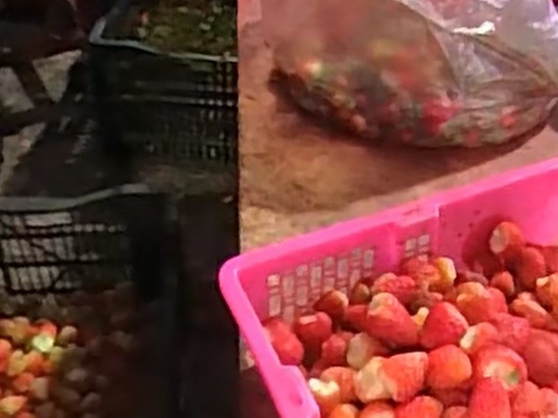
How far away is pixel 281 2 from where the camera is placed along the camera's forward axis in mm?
755

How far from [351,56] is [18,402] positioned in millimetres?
494

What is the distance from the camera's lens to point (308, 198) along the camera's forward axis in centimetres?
66.7

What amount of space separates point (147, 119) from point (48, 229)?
36.4 centimetres

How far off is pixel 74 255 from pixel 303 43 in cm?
39.2

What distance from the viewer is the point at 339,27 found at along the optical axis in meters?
0.709

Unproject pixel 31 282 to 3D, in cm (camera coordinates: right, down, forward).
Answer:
(-29.6, 8.7, 98.8)

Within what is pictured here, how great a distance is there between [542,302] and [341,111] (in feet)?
0.858

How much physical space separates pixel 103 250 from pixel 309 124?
0.350 metres

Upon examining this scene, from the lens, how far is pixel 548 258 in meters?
0.570

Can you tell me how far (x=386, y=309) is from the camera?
47.6cm

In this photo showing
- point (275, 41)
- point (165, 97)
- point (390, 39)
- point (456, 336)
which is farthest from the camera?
point (165, 97)

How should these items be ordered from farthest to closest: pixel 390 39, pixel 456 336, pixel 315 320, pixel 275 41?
pixel 275 41, pixel 390 39, pixel 315 320, pixel 456 336

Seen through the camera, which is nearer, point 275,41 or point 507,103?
point 507,103

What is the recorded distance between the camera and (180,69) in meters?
1.159

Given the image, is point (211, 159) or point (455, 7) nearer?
point (455, 7)

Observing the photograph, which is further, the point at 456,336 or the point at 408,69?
the point at 408,69

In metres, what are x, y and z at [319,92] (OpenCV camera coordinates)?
(0.038, -0.109, 0.723)

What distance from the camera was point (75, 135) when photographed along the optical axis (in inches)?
51.08

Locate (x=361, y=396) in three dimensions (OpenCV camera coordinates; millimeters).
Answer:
(48, 107, 456)

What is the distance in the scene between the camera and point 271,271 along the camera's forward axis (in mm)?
504

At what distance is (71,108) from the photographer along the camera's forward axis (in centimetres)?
132.8

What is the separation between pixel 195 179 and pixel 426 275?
814mm
